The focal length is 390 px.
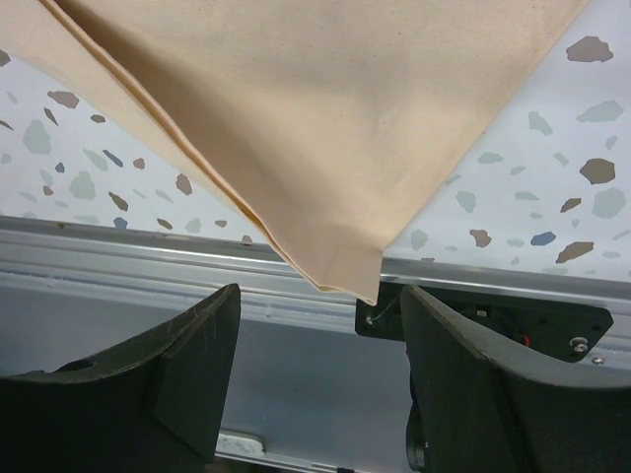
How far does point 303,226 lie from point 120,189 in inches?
5.81

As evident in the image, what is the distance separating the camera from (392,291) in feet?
1.06

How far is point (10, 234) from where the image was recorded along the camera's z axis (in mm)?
364

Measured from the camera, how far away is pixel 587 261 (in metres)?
0.27

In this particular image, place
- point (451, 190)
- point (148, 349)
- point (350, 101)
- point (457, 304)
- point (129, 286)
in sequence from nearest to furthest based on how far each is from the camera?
point (148, 349)
point (350, 101)
point (451, 190)
point (457, 304)
point (129, 286)

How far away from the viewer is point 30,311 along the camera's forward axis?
1.517ft

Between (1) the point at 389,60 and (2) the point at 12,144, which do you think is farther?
(2) the point at 12,144

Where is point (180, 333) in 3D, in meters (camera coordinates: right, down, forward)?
(-0.034, 0.022, 0.092)

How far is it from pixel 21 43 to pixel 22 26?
0.01 meters

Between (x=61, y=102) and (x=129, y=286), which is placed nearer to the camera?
(x=61, y=102)

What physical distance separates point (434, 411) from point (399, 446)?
0.53 metres

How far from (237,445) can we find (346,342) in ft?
1.34

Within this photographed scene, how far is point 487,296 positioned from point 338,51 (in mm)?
219

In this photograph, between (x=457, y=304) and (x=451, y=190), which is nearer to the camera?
(x=451, y=190)

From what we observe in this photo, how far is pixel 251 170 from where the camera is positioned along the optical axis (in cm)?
25.8

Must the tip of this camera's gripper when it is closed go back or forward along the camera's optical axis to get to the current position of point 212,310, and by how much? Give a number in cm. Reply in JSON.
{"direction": "back", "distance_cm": 4.0}

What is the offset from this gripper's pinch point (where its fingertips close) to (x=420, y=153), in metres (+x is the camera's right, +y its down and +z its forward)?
(0.060, -0.072, 0.086)

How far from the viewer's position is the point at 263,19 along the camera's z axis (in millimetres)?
197

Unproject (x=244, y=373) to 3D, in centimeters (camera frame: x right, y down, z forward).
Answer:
(-9.9, 16.4, 48.3)

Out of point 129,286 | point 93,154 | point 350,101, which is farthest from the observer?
point 129,286

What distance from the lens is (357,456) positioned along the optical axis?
0.62 meters

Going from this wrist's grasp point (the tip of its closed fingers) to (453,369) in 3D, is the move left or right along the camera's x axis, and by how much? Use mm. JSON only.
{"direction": "right", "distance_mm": 31}

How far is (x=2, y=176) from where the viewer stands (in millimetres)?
312

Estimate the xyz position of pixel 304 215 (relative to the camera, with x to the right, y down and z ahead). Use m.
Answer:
(-0.014, -0.020, 0.279)

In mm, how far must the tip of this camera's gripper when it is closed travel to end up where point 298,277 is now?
190

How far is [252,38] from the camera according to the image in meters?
0.20

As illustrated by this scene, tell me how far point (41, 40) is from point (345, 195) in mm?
201
